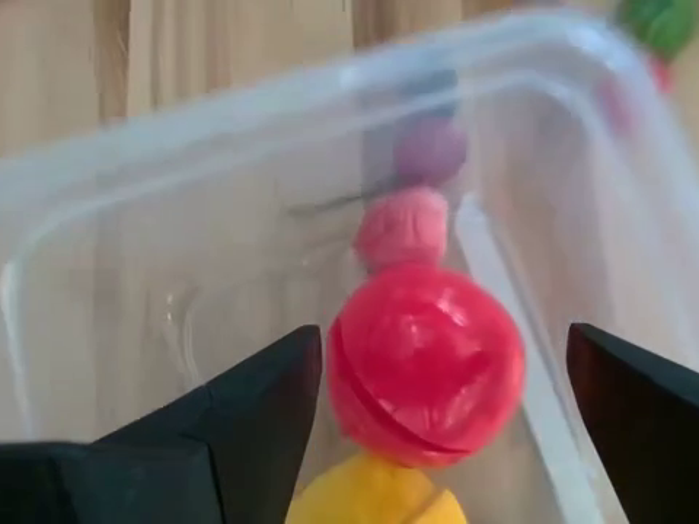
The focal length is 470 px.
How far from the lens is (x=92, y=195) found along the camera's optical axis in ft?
0.607

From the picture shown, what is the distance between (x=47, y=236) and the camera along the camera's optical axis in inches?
7.23

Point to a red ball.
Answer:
[425, 366]

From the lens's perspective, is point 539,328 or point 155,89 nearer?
point 539,328

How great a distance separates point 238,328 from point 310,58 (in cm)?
10.7

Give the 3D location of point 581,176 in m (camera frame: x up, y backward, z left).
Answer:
(0.032, -0.168, -0.087)

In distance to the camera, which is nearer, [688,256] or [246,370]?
[246,370]

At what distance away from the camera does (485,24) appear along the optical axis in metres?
0.183

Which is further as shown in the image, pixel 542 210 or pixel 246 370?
pixel 542 210

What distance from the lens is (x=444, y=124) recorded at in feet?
0.578

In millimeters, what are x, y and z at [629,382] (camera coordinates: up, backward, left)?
(-21, -76, -48)

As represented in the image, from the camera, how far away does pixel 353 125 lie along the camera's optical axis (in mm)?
180

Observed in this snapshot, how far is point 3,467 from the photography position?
0.126 feet

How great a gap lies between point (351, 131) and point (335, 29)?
0.044 meters

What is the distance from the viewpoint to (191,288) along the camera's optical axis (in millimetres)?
175

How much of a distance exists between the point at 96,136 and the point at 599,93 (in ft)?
0.633

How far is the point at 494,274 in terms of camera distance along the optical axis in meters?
0.164

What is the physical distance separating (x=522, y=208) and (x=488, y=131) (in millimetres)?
32
